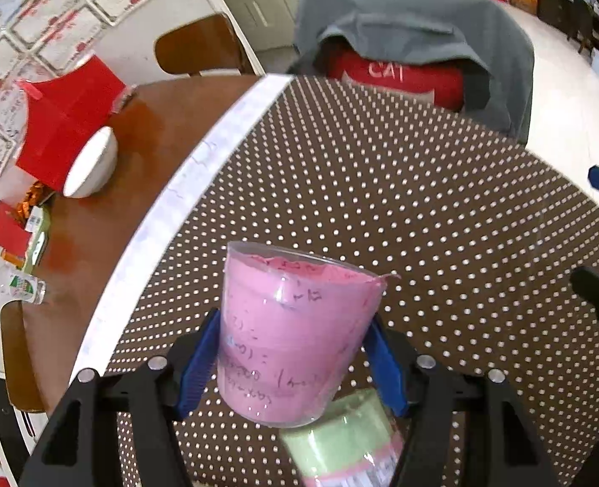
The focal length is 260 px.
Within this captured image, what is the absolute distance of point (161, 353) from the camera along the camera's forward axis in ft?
0.79

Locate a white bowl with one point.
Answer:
[92,165]

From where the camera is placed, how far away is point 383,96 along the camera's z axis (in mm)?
273

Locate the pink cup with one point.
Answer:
(294, 334)

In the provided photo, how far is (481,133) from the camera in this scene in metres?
0.22

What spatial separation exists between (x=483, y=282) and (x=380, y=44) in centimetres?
44.0

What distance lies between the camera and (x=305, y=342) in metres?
0.08

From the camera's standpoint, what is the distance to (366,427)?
0.11m

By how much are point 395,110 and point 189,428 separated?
41.7cm

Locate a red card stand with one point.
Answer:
[64, 123]

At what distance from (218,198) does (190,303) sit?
12.4cm

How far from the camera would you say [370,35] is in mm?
354

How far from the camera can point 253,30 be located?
5.018 feet

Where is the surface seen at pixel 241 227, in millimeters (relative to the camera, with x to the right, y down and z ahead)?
(-59, -17, 265)

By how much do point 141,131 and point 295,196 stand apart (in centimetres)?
42.7

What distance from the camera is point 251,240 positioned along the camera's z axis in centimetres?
25.5

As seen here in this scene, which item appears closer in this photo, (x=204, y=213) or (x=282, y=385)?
(x=282, y=385)

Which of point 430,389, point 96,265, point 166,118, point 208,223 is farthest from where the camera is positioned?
point 166,118

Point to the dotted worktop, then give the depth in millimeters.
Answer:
[435, 199], 212 millimeters

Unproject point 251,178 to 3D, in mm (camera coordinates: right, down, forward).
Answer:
(-54, -73, 284)

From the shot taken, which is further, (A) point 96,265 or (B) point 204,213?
(A) point 96,265
